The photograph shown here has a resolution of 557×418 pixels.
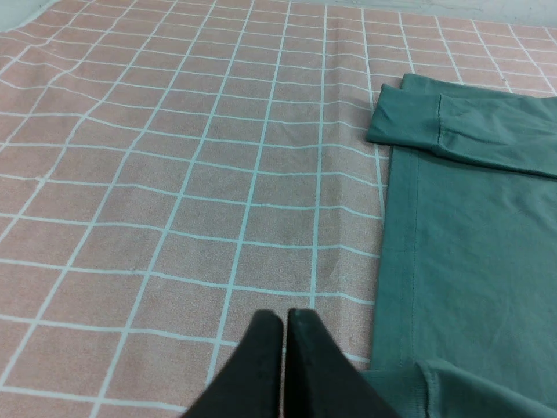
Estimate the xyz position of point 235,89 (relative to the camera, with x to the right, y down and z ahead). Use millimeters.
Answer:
(-41, -113, 498)

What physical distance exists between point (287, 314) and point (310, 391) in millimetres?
205

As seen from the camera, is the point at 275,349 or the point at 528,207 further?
the point at 528,207

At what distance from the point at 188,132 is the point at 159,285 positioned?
0.559 feet

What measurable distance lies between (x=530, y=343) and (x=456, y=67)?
1.233ft

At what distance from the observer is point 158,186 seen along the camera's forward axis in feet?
1.218

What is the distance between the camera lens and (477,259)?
33.3cm

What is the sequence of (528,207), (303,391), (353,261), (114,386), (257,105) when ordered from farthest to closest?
(257,105) > (528,207) > (353,261) > (114,386) > (303,391)

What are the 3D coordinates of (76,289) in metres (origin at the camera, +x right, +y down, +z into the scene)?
(-0.113, 0.045, 0.293)

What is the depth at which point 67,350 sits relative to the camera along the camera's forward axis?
10.32 inches

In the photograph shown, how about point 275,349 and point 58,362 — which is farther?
point 58,362

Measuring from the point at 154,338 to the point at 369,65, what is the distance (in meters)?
0.401

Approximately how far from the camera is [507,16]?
2.343 ft

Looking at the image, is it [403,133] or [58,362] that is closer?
[58,362]

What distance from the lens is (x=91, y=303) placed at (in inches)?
11.26

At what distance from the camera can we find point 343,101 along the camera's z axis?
49.0cm

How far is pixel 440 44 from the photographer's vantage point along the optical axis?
2.048 ft

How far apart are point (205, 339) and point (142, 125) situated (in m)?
0.224

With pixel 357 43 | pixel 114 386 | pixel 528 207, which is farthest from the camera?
pixel 357 43

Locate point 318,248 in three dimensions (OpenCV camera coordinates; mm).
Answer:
(25, 25, 331)

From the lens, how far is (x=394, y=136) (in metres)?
0.431

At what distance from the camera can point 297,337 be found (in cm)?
9.9

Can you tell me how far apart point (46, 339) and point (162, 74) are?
1.032 ft
